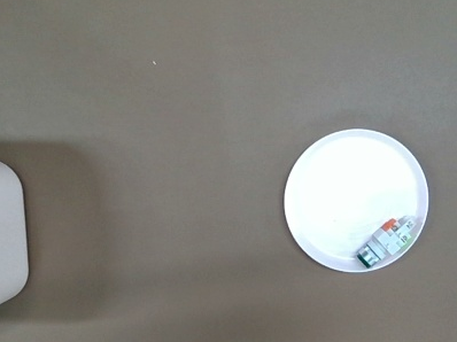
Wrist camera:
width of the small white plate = 18.4 cm
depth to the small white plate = 58.0 cm
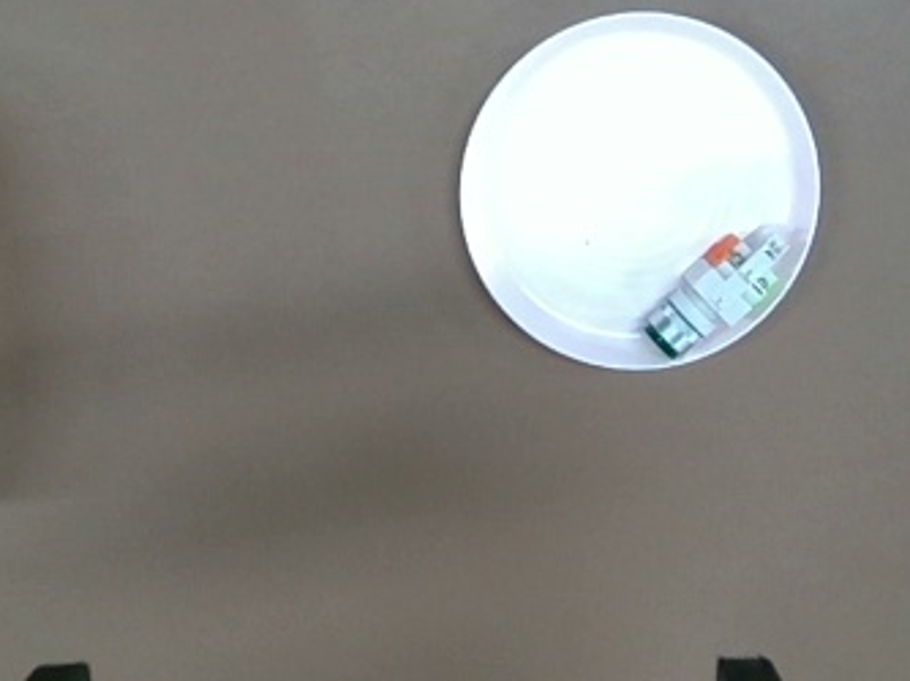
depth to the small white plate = 55.1 cm
